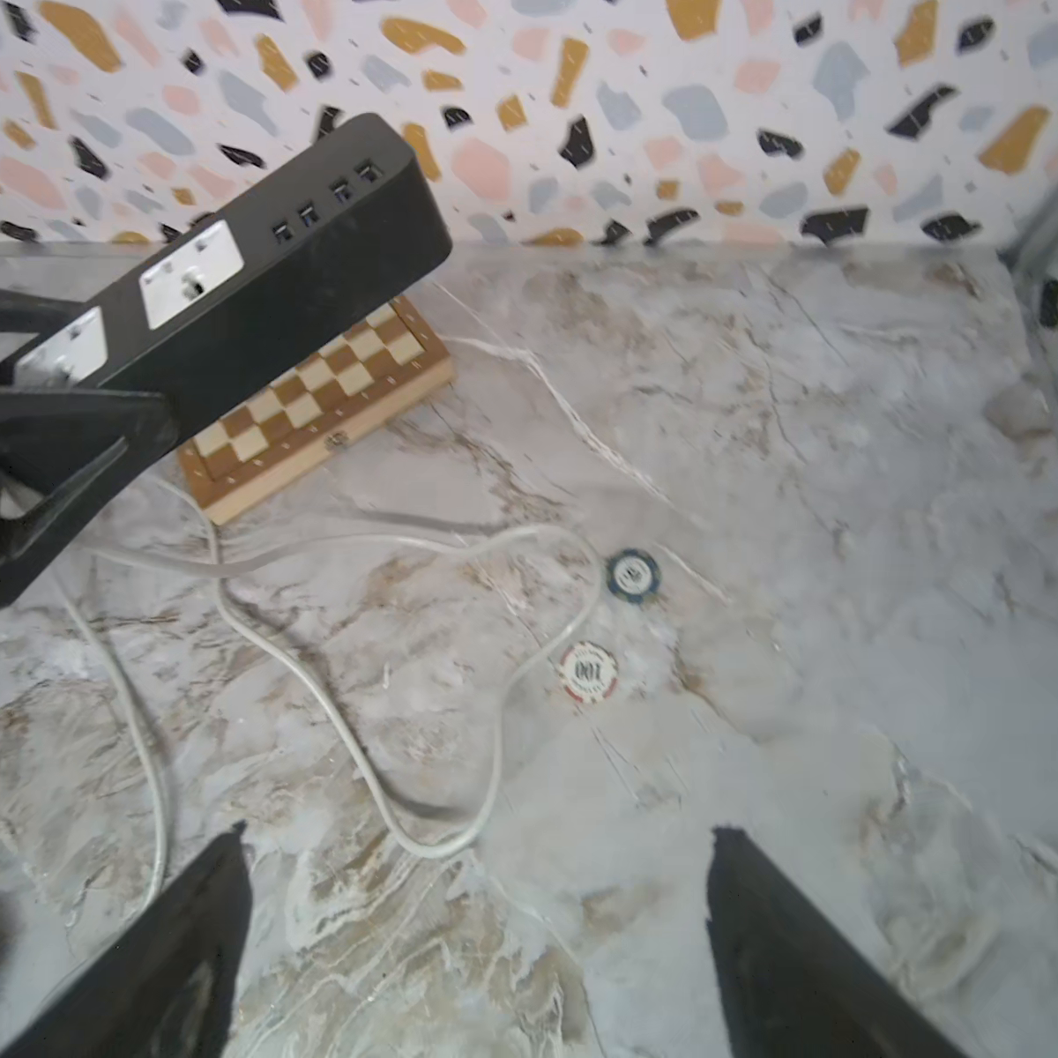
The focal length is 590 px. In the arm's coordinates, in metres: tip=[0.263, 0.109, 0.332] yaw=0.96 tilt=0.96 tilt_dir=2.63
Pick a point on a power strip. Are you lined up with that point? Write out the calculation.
Power strip: pixel (286, 249)
Spot straight below the gripper: (550, 864)
Offset right in the picture ≈ -0.056 m
Offset up in the picture ≈ 0.139 m
Picture right, in the arm's axes = (cos(yaw), sin(yaw)) = (cos(0.96), sin(0.96)) = (0.574, 0.819)
Picture up, in the arm's axes = (-sin(yaw), cos(yaw)) = (-0.819, 0.574)
Move = offset right * picture right + offset up * picture up = -0.056 * (0.574, 0.819) + 0.139 * (-0.819, 0.574) = (-0.146, 0.034) m
Goal = tip + move = (0.263, 0.109) + (-0.146, 0.034) = (0.117, 0.143) m
Length of the move = sqrt((-0.146)^2 + 0.034^2) = 0.150 m
Lined up (within 0.02 m)? 0.150 >= 0.02, so no
